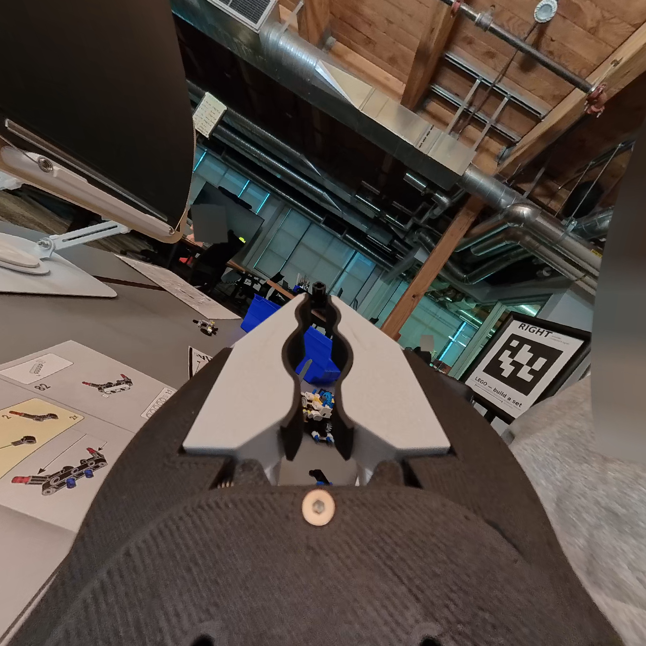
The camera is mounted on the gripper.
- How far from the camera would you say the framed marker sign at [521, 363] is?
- Estimated at 788 mm.
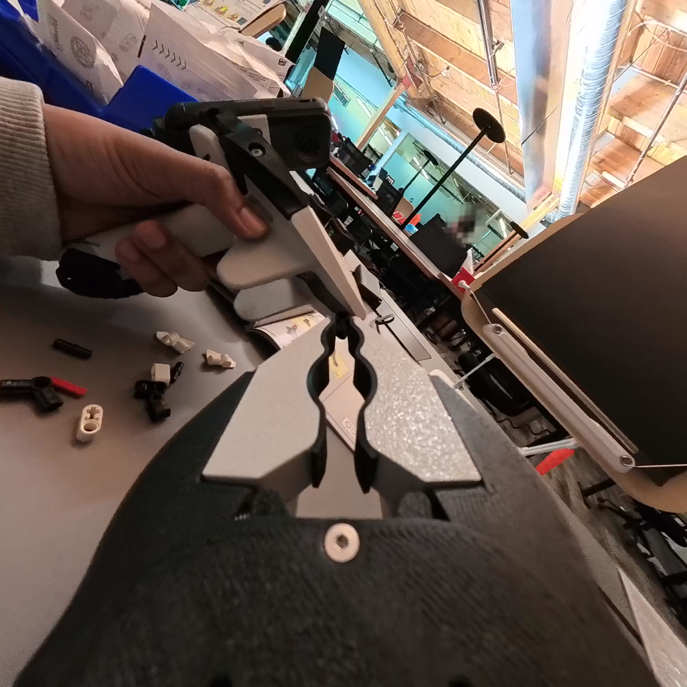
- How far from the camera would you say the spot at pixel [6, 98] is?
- Estimated at 120 mm.
